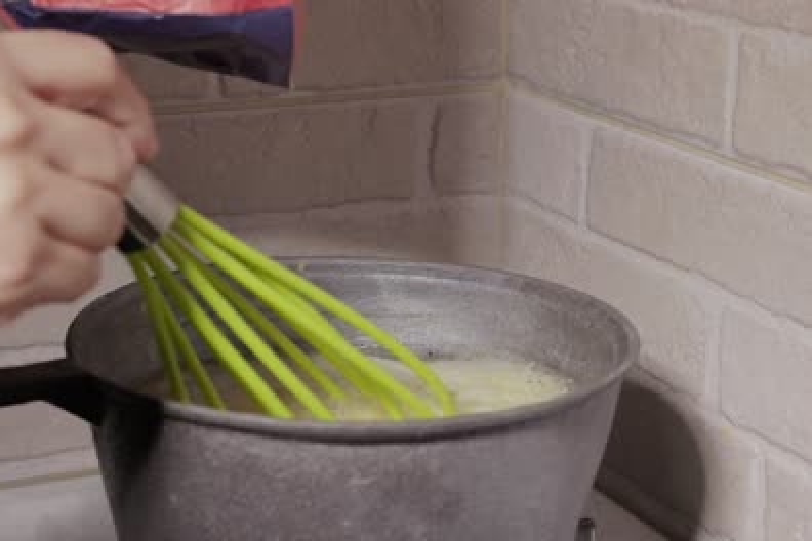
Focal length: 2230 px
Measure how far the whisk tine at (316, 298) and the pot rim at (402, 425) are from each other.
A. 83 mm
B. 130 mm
A
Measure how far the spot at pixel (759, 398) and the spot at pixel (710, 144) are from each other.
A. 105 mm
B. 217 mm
A
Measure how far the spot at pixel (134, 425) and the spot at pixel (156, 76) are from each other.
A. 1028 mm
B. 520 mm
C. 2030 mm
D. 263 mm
D
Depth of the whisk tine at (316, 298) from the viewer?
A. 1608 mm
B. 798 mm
B
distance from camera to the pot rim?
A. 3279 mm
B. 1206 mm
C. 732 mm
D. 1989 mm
C
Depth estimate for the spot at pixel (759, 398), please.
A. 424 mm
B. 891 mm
B
